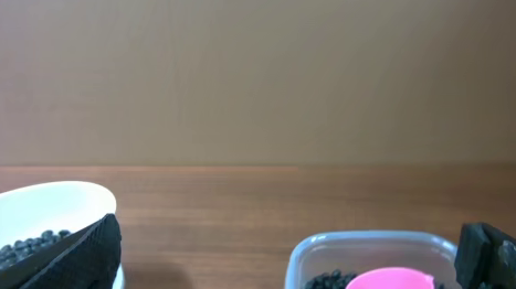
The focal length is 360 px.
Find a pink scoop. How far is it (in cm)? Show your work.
Location: (398, 285)
Endpoints: (346, 286), (433, 286)
Size in the image = 433 - 346 = 87 px
Actual size ≈ 7.5 cm
Distance = focal length * actual size / size in the image = 360 * 7.5 / 87 = 31.0 cm
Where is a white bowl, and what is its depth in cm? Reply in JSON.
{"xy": [63, 205], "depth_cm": 39.8}
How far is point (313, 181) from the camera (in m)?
0.601
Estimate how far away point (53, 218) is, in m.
0.397
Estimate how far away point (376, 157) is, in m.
0.651
